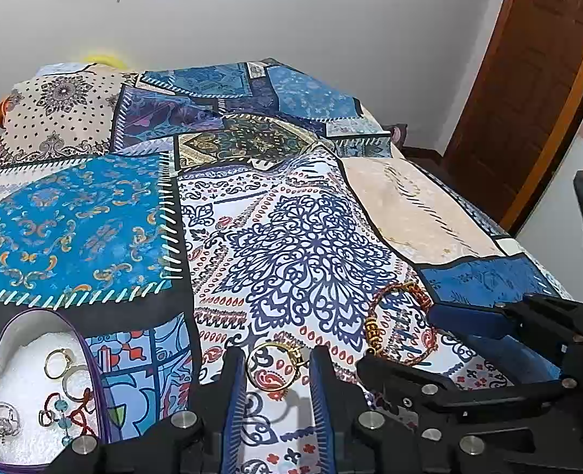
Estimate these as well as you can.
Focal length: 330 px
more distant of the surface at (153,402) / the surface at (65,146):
The surface at (65,146).
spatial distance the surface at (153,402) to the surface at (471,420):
15.8 centimeters.
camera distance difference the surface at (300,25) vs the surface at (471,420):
121.2 centimeters.
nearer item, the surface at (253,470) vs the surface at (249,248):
The surface at (253,470).
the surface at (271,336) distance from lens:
16.4 centimeters.
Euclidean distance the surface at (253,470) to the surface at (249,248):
15.2 centimeters.
